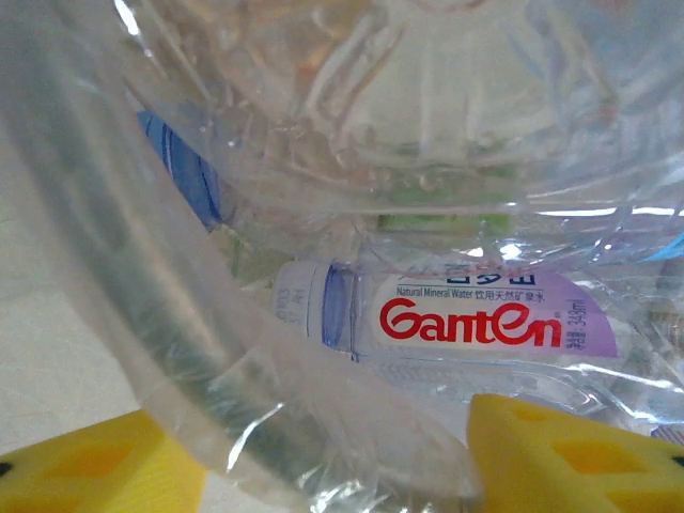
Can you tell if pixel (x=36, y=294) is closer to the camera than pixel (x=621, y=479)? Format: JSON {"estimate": false}
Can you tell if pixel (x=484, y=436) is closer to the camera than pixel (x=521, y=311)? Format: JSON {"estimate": true}
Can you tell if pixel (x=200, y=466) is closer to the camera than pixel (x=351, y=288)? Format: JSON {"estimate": true}
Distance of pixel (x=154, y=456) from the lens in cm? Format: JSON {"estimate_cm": 6.6}
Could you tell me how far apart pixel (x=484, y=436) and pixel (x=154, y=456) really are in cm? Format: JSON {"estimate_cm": 6.2}
